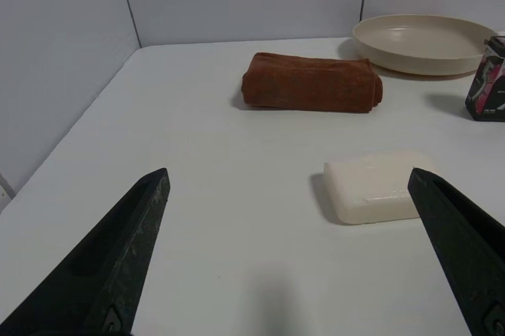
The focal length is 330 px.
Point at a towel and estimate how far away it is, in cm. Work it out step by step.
Pixel: (311, 83)
Opposite edges: (242, 78), (382, 88)
Apparent span = sqrt((382 - 242)^2 + (88 - 78)^2) = 140 px
True span ≈ 16.1 cm
Distance from the camera = focal length * true span / apparent span = 330 * 16.1 / 140 = 38.0 cm
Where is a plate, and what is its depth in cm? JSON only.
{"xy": [422, 42], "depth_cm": 52.5}
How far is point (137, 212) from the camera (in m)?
0.094
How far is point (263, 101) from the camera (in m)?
0.390
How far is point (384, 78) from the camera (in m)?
0.445
